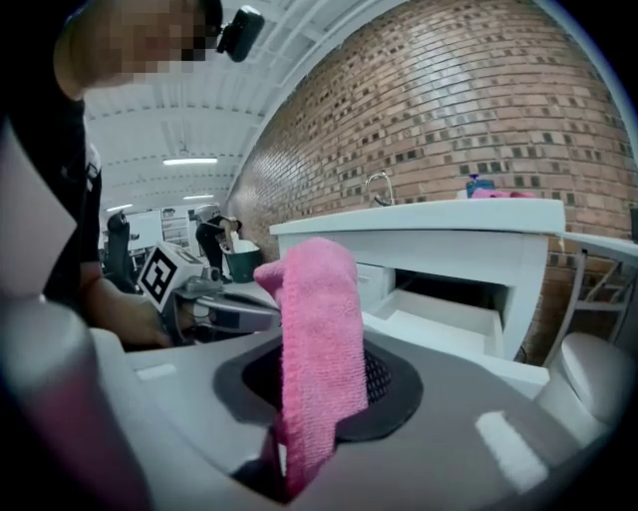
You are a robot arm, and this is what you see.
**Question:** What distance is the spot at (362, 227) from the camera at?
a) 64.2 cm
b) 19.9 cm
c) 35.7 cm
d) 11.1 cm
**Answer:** c

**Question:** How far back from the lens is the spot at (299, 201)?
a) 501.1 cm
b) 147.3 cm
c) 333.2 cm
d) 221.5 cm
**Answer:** b

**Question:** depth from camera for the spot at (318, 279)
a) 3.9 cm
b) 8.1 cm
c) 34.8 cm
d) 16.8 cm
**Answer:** b

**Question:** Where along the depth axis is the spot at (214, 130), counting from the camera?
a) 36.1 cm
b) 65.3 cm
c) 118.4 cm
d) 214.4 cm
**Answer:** d

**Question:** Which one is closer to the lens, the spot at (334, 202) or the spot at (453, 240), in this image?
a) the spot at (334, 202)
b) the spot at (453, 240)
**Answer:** b

